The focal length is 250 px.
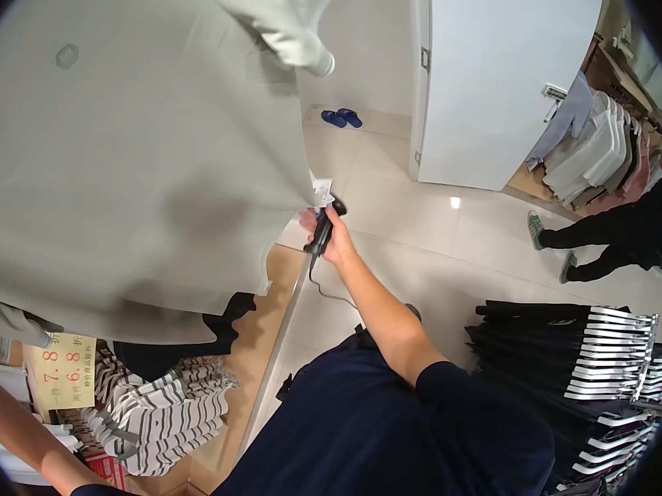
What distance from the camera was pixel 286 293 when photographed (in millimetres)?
1548

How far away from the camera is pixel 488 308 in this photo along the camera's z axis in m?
1.319

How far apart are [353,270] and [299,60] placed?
440mm

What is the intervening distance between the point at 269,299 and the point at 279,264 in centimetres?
29.5

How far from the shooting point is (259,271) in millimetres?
480

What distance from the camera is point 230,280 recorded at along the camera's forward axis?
0.433 metres

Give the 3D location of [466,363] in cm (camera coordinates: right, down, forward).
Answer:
(77.7, 65.5, 117.6)

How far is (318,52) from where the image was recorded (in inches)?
5.63

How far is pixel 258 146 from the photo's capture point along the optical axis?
274 millimetres

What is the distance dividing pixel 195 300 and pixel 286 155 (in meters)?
0.291

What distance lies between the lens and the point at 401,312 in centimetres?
42.9

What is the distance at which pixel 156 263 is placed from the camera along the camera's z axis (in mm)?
251

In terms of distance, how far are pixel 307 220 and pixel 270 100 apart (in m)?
0.407

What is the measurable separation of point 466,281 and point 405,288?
39.9cm

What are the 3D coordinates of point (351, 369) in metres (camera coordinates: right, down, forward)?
(0.037, 0.210, 0.401)

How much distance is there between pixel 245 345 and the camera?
1.493 metres

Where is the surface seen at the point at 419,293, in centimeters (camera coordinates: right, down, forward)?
(52.2, 26.8, 141.8)
